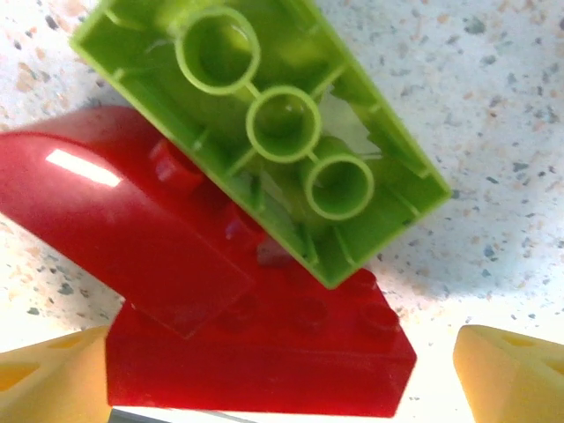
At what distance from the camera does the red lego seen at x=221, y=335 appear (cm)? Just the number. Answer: 7.3
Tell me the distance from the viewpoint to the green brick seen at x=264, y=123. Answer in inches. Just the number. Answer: 2.8
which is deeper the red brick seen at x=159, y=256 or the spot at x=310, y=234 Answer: spot at x=310, y=234
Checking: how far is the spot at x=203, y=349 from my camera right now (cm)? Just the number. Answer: 7.1
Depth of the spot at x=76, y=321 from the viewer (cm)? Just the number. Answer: 9.9
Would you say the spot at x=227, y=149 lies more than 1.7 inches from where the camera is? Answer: Yep
